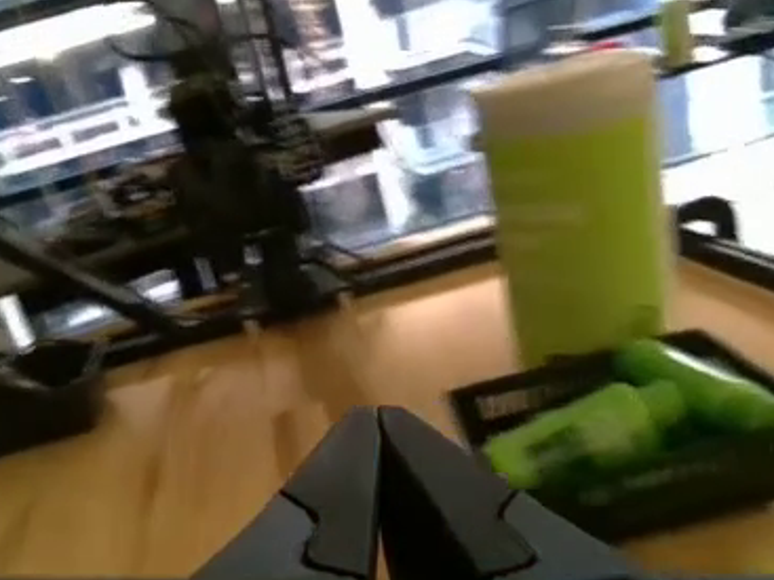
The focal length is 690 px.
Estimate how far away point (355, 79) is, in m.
3.573
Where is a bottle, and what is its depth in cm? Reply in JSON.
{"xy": [604, 429], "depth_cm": 32.1}
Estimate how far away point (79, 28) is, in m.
3.479
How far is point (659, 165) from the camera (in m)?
0.398
